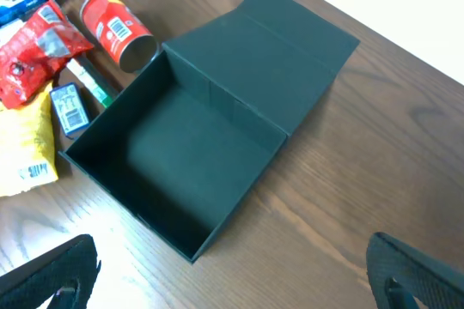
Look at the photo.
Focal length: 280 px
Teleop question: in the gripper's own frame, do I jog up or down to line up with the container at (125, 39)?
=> Move the gripper up.
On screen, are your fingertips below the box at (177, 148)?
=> Yes.
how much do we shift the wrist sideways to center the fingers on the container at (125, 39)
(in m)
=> Something like 0.139 meters to the left.
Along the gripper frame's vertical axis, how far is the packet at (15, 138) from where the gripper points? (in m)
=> It's 0.066 meters down.
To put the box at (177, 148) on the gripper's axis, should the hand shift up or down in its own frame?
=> It's down in the gripper's frame.
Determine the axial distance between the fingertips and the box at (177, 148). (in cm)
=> Approximately 29.5 centimeters.
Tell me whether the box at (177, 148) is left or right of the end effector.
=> Pretty sure it's left.
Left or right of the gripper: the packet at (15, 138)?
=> Pretty sure it's left.
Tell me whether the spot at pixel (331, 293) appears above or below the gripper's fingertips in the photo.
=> The spot at pixel (331, 293) appears below the gripper's fingertips in the photo.
